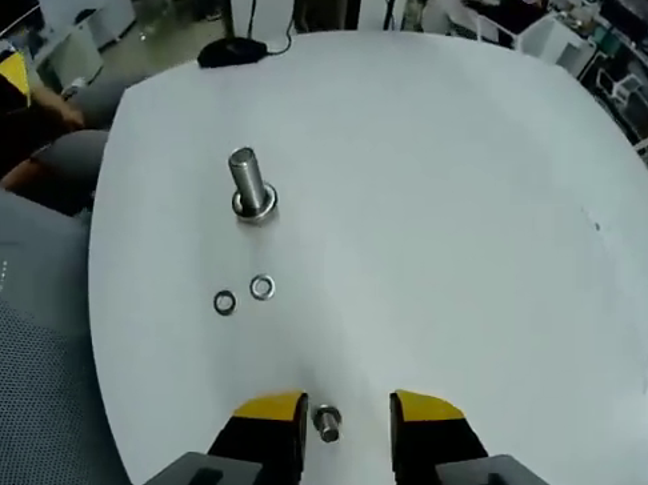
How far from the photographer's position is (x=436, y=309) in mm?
204

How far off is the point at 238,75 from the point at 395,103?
221mm

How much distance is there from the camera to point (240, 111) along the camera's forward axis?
0.30m

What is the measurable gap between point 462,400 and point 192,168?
320 millimetres

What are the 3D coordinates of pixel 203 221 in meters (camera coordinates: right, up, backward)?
(-0.105, 0.020, -0.231)

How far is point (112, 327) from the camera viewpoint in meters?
0.19

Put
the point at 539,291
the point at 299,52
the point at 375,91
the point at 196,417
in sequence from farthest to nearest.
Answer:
1. the point at 299,52
2. the point at 375,91
3. the point at 539,291
4. the point at 196,417

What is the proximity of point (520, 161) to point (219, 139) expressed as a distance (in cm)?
36.1

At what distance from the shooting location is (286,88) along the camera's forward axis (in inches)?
12.59

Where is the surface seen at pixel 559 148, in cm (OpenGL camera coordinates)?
(37.4, 16.5, -31.9)

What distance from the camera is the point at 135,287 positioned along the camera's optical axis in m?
0.20

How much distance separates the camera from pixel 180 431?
0.509 ft

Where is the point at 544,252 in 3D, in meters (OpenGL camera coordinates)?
(0.231, -0.004, -0.231)

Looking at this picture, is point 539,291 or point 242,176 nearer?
point 242,176

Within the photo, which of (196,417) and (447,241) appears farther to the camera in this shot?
(447,241)

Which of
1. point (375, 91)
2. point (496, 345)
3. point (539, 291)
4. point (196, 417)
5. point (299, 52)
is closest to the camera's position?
point (196, 417)

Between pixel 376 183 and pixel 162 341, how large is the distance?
0.23 m

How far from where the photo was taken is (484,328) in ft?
0.65

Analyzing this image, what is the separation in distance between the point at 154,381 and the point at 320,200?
20.5 centimetres

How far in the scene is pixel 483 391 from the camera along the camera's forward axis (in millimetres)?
174

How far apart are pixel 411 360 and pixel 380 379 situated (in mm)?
27

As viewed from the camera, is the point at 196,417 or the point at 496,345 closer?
the point at 196,417

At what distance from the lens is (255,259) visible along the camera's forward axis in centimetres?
21.7
